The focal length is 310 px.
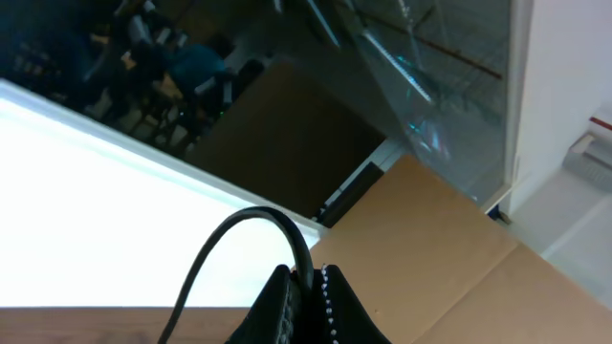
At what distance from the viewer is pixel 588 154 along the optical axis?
2767 mm

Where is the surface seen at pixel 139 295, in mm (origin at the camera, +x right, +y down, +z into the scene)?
(-403, 293, 733)

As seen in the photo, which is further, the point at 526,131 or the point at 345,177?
the point at 526,131

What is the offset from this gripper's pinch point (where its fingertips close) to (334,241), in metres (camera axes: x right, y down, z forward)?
(0.087, 0.198, 0.954)

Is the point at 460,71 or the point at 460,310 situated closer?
the point at 460,310

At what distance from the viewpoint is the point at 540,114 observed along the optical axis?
160.7 centimetres

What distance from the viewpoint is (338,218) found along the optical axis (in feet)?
3.523

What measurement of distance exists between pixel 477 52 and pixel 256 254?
2795 mm

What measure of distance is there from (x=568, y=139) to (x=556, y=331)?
232.9 cm

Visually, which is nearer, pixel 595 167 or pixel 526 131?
pixel 526 131

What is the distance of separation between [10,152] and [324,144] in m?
0.877

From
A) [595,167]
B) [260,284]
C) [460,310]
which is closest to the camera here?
[460,310]

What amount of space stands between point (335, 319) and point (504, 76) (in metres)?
1.502

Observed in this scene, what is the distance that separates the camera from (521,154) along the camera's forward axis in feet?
6.199

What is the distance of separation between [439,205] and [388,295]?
0.303 metres

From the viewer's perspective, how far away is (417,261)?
897 mm

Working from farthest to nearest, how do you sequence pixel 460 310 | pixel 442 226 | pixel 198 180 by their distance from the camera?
1. pixel 442 226
2. pixel 460 310
3. pixel 198 180

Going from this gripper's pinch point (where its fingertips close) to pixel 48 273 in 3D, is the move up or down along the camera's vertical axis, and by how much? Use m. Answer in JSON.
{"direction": "down", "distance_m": 0.150}

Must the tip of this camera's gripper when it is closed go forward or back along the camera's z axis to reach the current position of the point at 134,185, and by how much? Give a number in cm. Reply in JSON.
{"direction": "forward", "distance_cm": 45.8}

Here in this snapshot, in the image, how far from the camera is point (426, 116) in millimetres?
3572

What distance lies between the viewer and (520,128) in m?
1.558

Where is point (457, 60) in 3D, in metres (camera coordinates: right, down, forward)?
(1.424, -1.071, 2.953)

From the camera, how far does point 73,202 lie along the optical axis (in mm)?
505

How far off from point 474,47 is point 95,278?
10.379 feet

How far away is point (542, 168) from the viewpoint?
101.54 inches

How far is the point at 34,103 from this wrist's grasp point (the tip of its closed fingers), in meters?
0.503

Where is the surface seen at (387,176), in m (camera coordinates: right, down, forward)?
(0.259, 0.012, 1.020)
